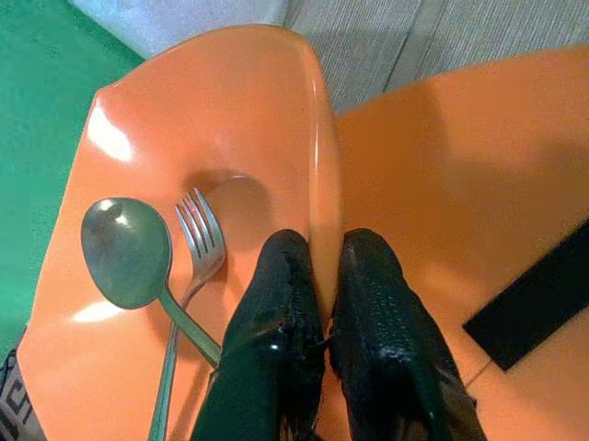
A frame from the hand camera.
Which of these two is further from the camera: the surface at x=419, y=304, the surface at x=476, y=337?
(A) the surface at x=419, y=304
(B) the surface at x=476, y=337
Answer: (B) the surface at x=476, y=337
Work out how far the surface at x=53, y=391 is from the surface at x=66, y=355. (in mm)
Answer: 18 mm
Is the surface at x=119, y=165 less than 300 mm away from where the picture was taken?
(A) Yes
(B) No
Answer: (A) Yes
